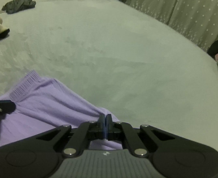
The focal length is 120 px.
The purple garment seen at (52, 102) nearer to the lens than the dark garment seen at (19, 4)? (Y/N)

Y.

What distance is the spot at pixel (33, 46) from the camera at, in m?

0.276 m.

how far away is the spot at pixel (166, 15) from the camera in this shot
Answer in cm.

160.9 cm.

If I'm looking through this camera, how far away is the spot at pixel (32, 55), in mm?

253 mm.

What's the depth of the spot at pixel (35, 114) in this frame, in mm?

144 mm.

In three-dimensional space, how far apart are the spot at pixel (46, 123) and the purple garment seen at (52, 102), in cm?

3.2 cm.

